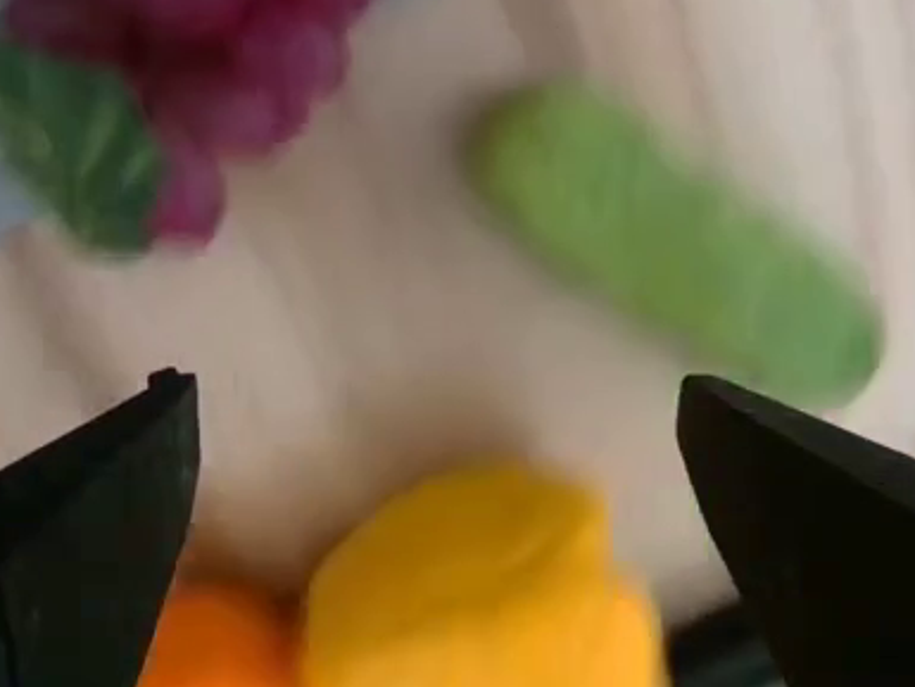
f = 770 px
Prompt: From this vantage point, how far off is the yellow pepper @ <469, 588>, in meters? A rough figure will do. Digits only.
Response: 0.16

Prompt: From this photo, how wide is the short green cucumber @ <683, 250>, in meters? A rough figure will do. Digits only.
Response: 0.04

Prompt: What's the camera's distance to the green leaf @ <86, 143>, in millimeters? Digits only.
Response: 134

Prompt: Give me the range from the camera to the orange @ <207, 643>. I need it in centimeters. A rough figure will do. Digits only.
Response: 18

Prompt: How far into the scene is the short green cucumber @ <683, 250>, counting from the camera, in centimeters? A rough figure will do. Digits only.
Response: 17

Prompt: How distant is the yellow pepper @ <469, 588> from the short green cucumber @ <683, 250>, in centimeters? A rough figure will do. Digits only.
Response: 8

